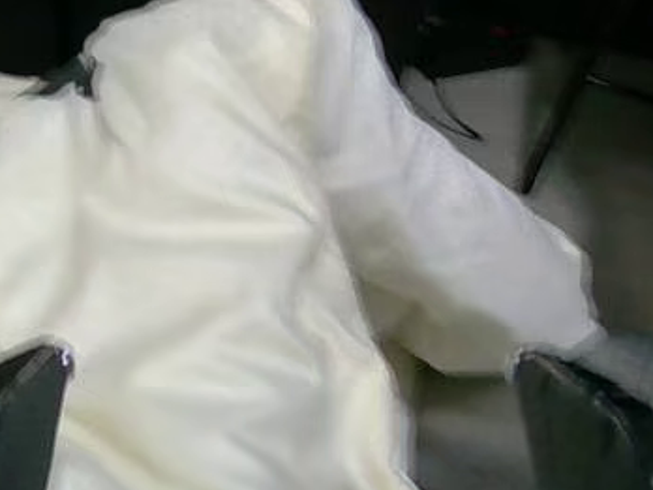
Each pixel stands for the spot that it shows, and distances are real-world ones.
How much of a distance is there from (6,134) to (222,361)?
11.5 centimetres

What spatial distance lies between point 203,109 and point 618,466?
0.581ft

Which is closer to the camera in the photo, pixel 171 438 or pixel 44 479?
pixel 44 479

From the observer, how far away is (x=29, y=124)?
235mm

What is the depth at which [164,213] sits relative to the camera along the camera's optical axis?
210 mm

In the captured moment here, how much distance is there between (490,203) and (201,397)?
0.20 meters

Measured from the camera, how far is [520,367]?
11.9 cm

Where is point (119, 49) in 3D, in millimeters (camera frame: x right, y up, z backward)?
(-71, 67, -253)

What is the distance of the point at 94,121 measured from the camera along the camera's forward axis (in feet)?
0.77

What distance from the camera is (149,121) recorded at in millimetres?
233

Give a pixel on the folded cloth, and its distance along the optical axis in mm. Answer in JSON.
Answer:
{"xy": [239, 218], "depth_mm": 213}

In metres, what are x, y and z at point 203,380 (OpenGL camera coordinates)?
(-0.028, -0.031, -0.172)

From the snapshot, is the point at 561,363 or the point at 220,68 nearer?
the point at 561,363

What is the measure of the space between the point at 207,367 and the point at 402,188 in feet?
0.48

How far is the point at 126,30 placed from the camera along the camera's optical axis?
0.856ft

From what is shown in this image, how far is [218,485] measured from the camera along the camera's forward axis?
6.10 inches

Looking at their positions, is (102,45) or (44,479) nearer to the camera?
(44,479)

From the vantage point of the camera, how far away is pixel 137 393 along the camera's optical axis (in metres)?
0.17
